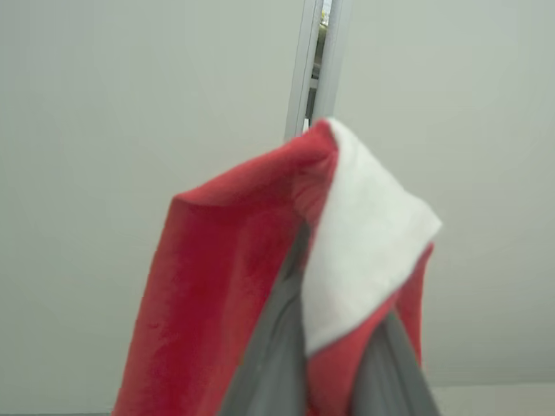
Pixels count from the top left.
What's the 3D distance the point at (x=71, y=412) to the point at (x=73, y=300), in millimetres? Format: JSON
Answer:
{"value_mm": 241}
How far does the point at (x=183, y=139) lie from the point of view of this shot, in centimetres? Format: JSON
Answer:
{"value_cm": 60}
